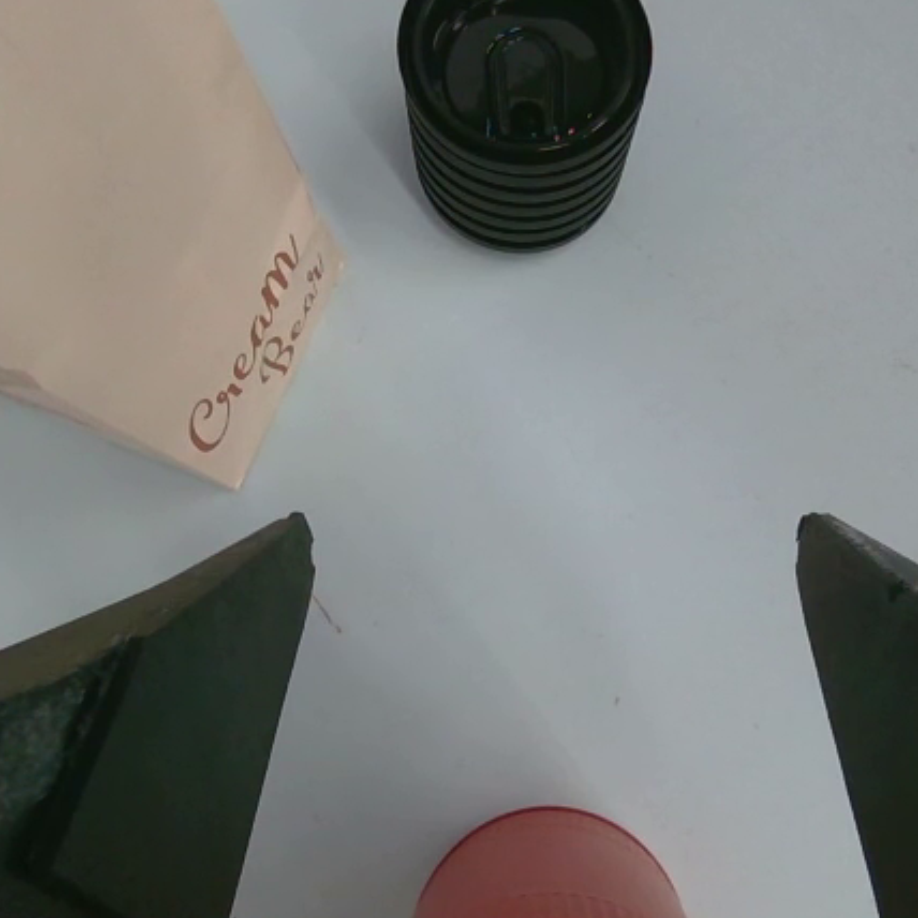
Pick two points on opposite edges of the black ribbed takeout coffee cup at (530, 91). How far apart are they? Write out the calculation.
Actual size ≈ 8.5 cm
Edge pixels: (406, 91), (644, 91)
Size in the image = 644 - 406 = 238 px
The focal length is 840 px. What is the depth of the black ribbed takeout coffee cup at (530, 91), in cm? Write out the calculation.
Distance from the camera = focal length * actual size / size in the image = 840 * 8.5 / 238 = 30.0 cm
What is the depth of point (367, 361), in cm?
35.9
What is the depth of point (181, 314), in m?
0.257
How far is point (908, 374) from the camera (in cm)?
36.4
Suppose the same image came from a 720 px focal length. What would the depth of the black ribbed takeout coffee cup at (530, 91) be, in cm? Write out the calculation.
Distance from the camera = focal length * actual size / size in the image = 720 * 8.5 / 238 = 25.7 cm
